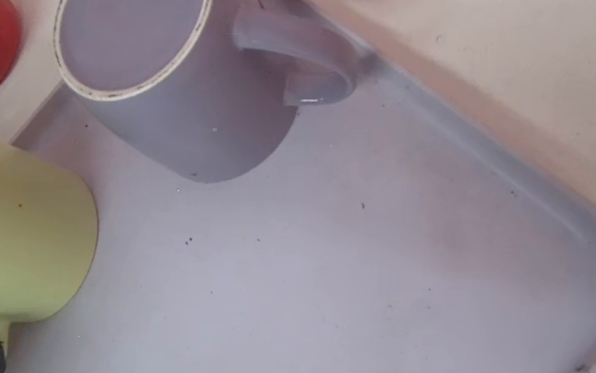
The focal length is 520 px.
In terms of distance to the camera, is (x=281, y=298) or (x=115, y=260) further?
(x=115, y=260)

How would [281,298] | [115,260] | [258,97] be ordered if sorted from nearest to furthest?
[258,97], [281,298], [115,260]

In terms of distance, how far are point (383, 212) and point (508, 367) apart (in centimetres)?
6.9

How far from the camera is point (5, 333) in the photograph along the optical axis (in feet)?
0.832

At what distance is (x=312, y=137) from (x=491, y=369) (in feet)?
0.370

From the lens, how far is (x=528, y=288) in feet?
0.691

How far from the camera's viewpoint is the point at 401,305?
221 millimetres

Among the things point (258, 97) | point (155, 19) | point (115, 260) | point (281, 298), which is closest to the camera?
point (155, 19)

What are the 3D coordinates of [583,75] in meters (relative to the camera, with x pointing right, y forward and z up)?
(0.113, 0.225, 0.043)

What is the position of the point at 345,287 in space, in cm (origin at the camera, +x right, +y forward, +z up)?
(1.8, 22.8, -3.9)

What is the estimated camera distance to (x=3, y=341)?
25.3cm

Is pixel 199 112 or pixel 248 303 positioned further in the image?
pixel 248 303

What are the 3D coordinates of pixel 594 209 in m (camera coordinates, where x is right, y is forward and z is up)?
(0.102, 0.201, -0.006)

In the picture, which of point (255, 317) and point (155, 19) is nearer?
point (155, 19)

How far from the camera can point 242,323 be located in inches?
9.30

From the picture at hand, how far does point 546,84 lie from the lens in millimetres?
228

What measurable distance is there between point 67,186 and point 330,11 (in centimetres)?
15.8

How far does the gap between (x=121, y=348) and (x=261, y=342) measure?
0.073 m

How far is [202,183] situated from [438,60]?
0.410 feet

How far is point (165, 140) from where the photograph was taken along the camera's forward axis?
205 mm

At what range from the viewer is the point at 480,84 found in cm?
23.5

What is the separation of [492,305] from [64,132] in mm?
238

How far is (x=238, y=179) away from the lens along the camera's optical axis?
253 mm
